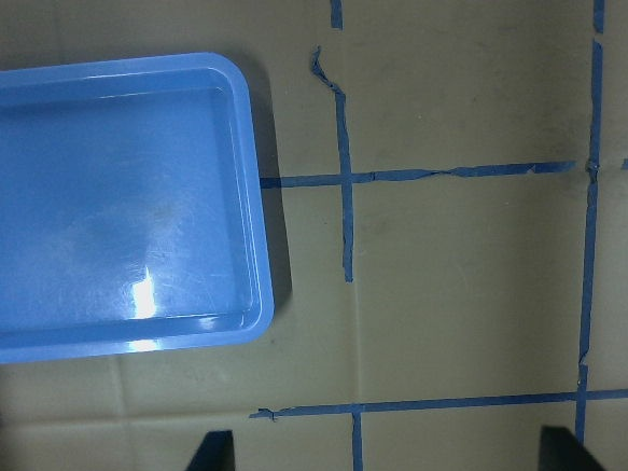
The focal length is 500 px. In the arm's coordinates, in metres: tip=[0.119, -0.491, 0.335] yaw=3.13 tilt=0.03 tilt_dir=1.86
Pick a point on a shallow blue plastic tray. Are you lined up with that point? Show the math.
Shallow blue plastic tray: pixel (133, 234)
Spot straight below the gripper: (357, 270)
Error right in the image: about -0.217 m
Error up in the image: about 0.040 m
Image right, in the arm's axes = (cos(yaw), sin(yaw)) = (cos(3.13), sin(3.13)) = (-1.000, 0.012)
Image up, in the arm's axes = (-sin(yaw), cos(yaw)) = (-0.012, -1.000)
Move = error right * image right + error up * image up = -0.217 * (-1.000, 0.012) + 0.040 * (-0.012, -1.000) = (0.217, -0.043) m
Target = tip + move = (0.119, -0.491) + (0.217, -0.043) = (0.336, -0.534) m
Length of the move = sqrt(0.217^2 + (-0.043)^2) = 0.221 m
Lined up (within 0.02 m)? 0.221 >= 0.02, so no
